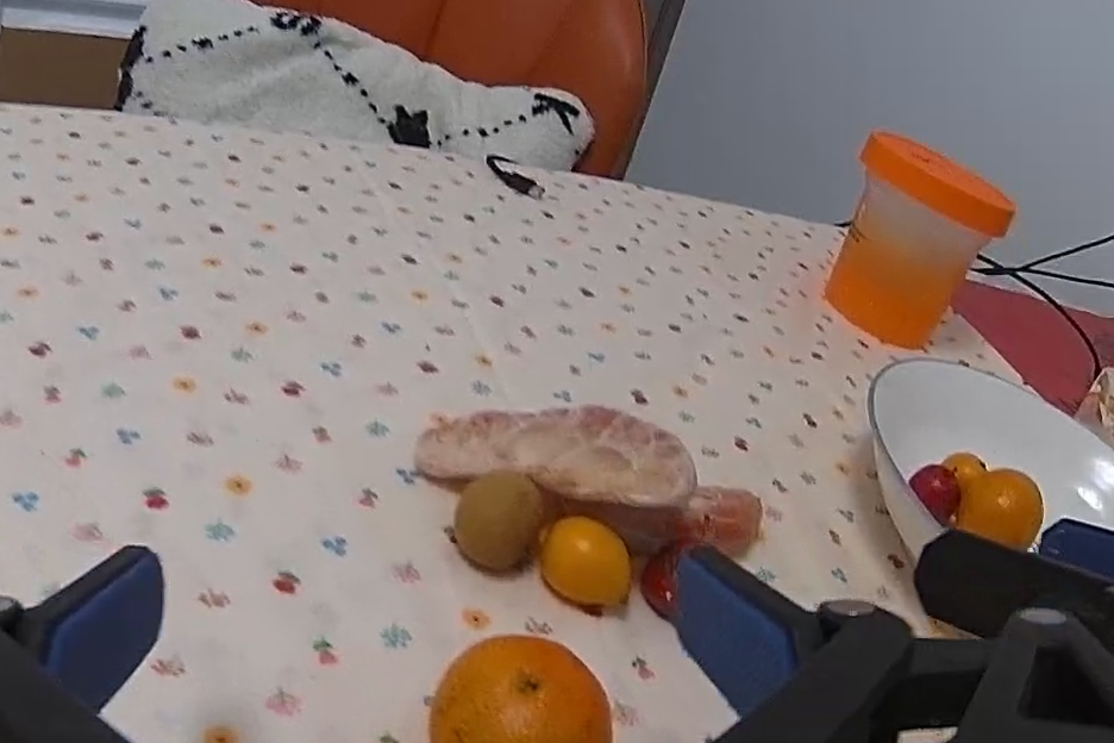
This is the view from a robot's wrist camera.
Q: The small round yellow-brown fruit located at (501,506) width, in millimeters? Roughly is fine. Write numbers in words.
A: Twenty-four millimetres.
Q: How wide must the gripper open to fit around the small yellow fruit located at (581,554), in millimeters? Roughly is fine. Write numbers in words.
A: Twenty-six millimetres.
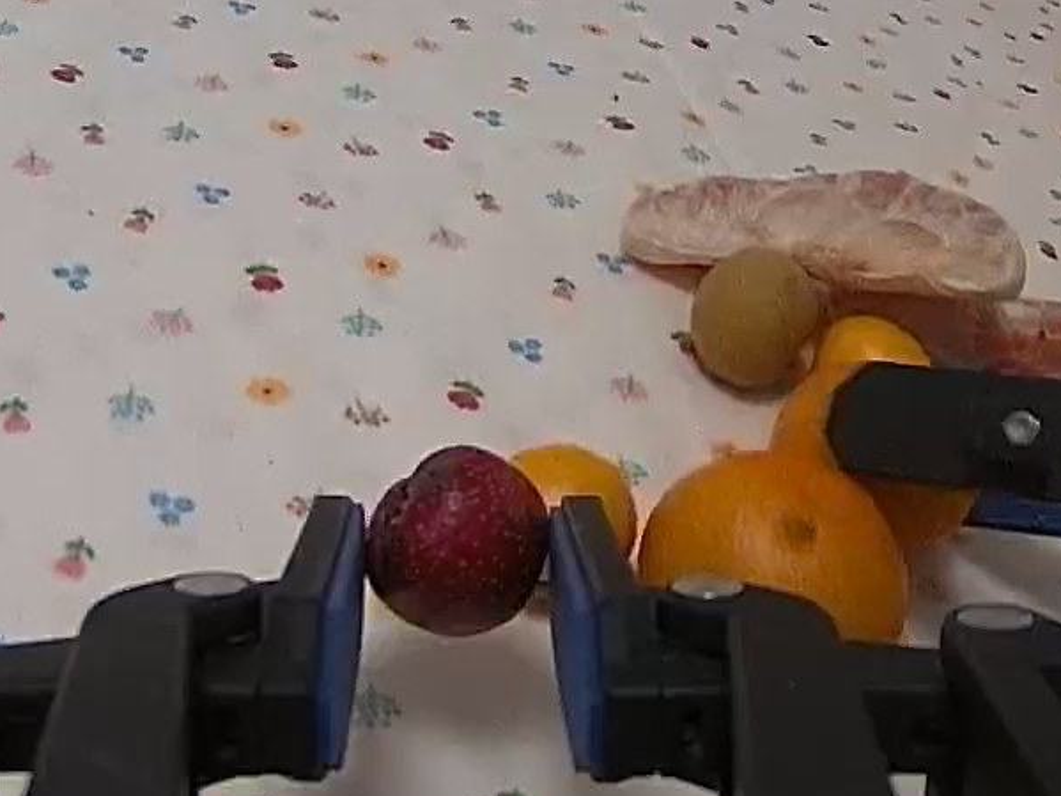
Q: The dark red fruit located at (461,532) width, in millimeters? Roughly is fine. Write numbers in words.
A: Twenty-two millimetres.
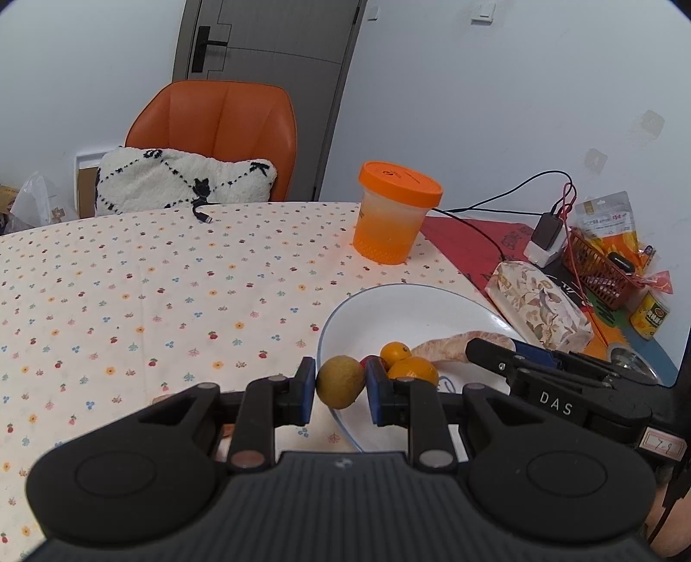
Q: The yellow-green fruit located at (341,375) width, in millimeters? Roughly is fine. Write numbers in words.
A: Twenty-one millimetres.
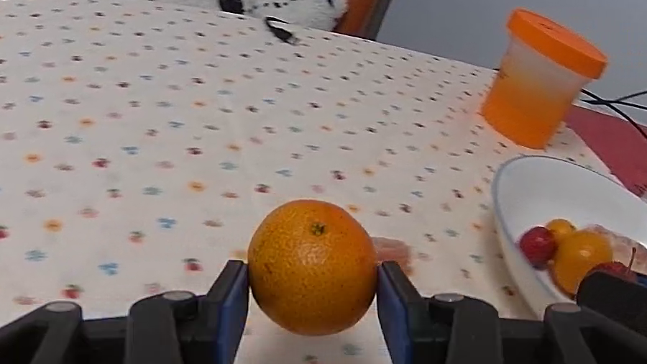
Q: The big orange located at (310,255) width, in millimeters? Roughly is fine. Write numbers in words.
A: Thirty-six millimetres.
